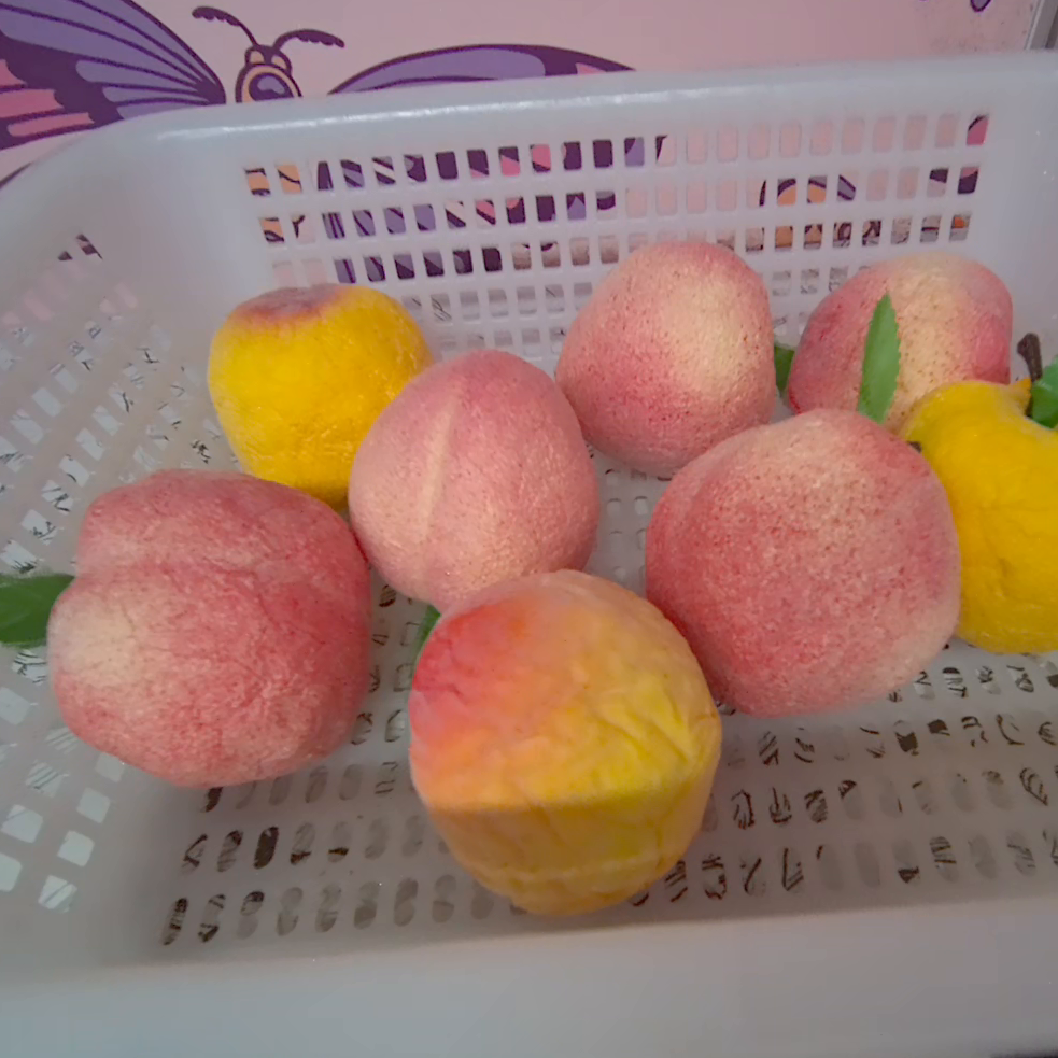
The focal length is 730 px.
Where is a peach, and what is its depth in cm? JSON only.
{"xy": [800, 538], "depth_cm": 15.3}
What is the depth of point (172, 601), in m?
0.157
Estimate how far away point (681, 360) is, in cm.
20.9
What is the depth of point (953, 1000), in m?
0.072
